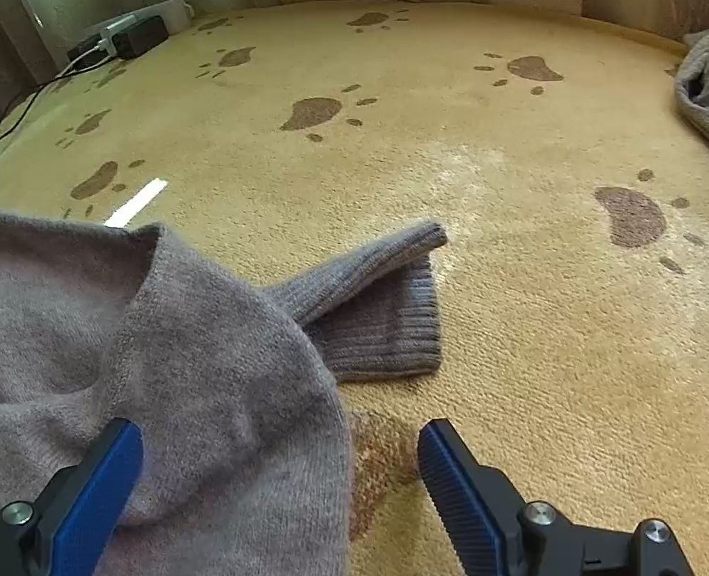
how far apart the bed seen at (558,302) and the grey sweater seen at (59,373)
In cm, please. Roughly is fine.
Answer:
Around 18 cm
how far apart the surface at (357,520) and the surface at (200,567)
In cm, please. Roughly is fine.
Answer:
Around 5 cm
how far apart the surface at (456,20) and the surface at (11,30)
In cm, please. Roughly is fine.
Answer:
Around 90 cm
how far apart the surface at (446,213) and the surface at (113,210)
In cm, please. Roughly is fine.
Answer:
Around 20 cm
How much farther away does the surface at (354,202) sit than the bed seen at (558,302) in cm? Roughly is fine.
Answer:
Around 5 cm
